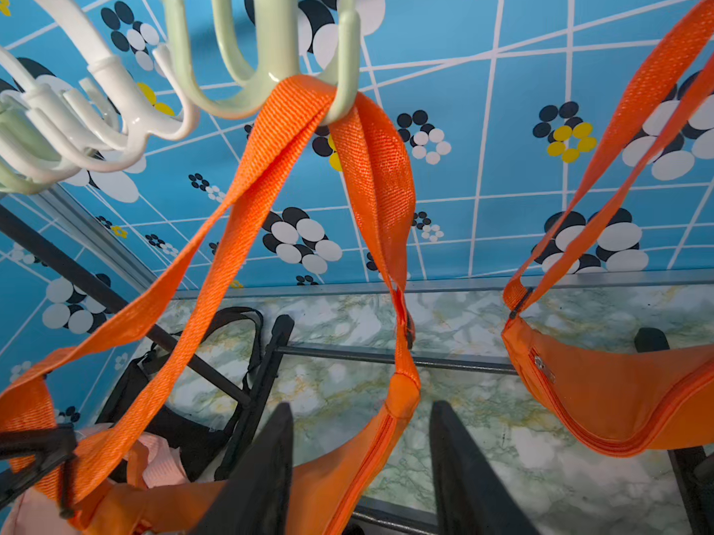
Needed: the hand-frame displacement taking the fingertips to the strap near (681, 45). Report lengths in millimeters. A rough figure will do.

right: 125 millimetres, up: 90 millimetres, forward: 83 millimetres

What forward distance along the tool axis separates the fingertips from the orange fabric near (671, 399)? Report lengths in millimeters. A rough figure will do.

about 120 millimetres

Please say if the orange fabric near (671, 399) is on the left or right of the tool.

right

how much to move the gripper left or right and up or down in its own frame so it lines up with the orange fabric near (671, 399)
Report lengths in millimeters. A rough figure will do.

right: 251 millimetres, down: 143 millimetres

